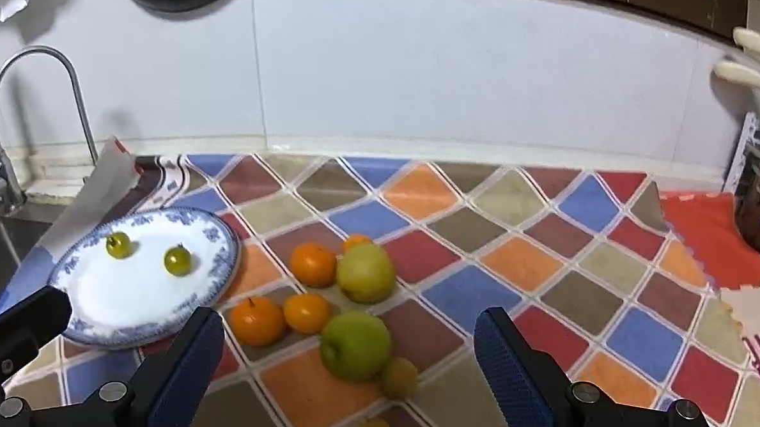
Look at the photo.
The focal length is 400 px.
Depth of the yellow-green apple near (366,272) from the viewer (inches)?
12.2 inches.
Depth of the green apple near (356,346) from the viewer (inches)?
9.5 inches.
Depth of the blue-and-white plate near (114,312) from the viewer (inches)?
12.1 inches.
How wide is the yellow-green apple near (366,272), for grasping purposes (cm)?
4.7 centimeters.
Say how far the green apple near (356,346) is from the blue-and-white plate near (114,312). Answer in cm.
23.3 centimeters.
